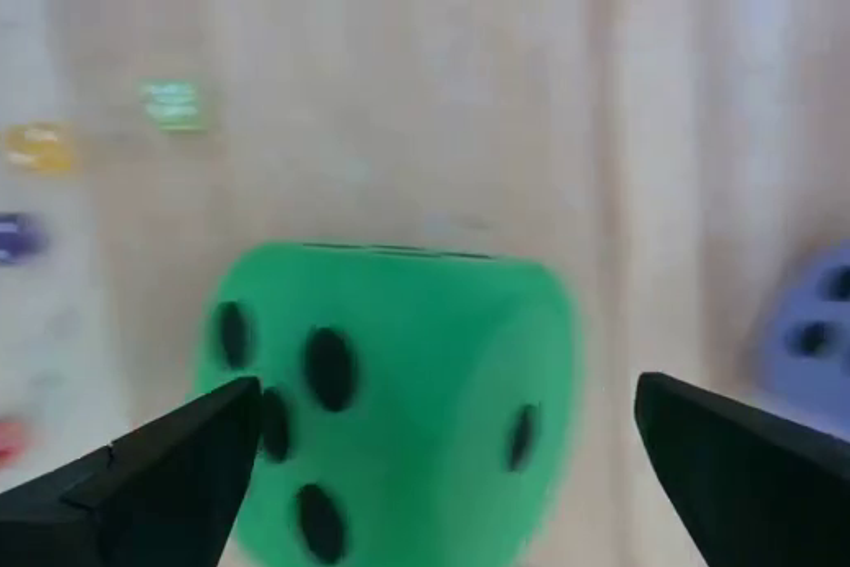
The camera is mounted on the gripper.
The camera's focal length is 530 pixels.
After rotating the image 360 degrees, does the green die near (171, 95) appear to the left of the purple-blue die near (4, 235)? Answer in JSON.
Answer: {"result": "no"}
Approaching the purple-blue die near (4, 235) to sweep it over to the green die near (171, 95): come at it from the right or left, in camera terms? Answer in JSON.
Answer: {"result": "left"}
